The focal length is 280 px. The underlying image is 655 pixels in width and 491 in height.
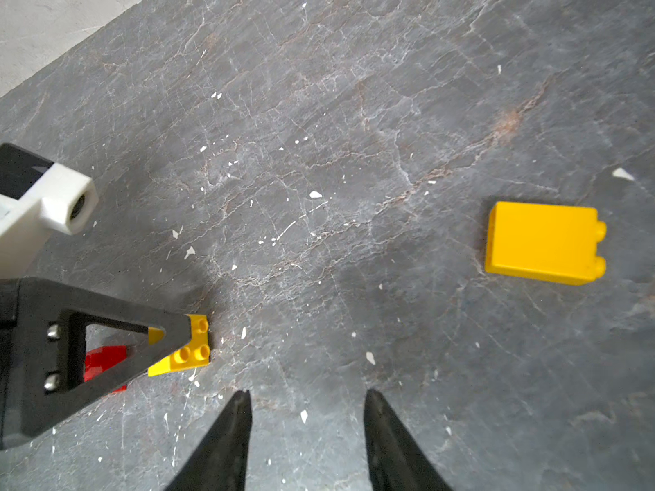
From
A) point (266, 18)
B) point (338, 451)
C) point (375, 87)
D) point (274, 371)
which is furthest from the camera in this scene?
point (266, 18)

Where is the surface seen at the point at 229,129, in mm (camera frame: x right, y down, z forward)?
(-87, -95, 237)

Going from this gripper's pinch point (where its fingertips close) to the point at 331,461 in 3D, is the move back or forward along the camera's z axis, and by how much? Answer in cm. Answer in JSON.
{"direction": "forward", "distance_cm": 5.6}

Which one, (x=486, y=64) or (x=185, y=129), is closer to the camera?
(x=486, y=64)

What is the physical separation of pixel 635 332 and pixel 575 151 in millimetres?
87

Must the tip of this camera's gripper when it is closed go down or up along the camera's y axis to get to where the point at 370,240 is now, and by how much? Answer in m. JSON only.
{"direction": "up", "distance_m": 0.054}

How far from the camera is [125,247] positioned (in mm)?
239

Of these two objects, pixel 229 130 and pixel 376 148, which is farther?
pixel 229 130

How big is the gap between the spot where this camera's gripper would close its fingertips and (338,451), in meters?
0.08

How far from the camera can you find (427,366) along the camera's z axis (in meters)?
0.15

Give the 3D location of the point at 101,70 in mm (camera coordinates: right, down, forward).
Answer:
(-287, -207, 330)

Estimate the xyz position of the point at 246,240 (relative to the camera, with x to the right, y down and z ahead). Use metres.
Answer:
(-0.062, -0.004, 0.203)

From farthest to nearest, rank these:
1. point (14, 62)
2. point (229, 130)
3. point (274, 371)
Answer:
1. point (14, 62)
2. point (229, 130)
3. point (274, 371)

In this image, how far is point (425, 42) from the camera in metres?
0.20

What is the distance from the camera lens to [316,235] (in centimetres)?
18.7

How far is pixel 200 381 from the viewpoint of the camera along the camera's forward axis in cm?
18.5

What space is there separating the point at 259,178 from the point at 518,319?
185 mm

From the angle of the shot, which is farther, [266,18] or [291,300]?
[266,18]

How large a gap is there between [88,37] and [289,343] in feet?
1.69

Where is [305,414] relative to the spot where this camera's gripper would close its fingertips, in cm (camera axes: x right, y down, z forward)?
(-0.8, 4.2, 6.6)

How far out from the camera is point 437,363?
149 mm

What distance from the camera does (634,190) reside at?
0.476 feet

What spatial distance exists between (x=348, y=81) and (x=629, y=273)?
19.4 cm

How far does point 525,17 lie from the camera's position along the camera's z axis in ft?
0.60

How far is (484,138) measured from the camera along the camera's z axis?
0.17m

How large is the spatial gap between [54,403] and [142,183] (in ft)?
0.64

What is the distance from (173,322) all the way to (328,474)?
0.12 m
